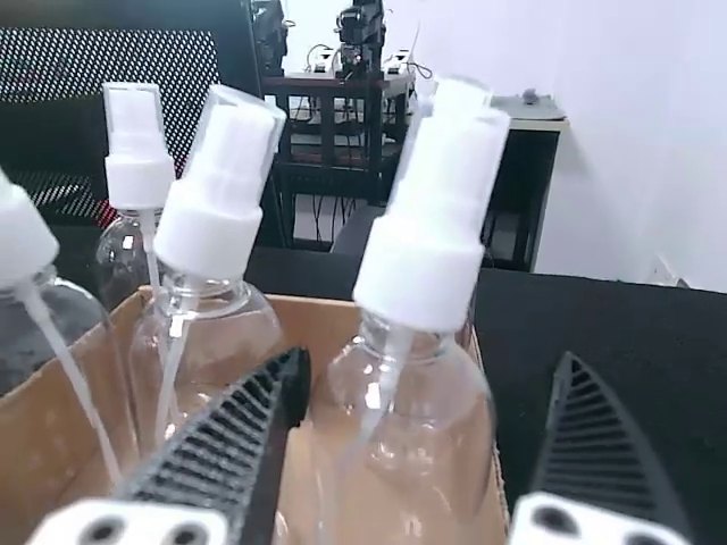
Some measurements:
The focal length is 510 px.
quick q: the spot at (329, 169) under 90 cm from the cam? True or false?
false
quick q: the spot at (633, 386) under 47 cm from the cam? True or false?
true
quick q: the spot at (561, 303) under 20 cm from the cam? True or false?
false
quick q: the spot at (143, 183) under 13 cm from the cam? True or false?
false
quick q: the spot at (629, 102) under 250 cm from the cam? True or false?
true
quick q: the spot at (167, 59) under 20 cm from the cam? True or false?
false
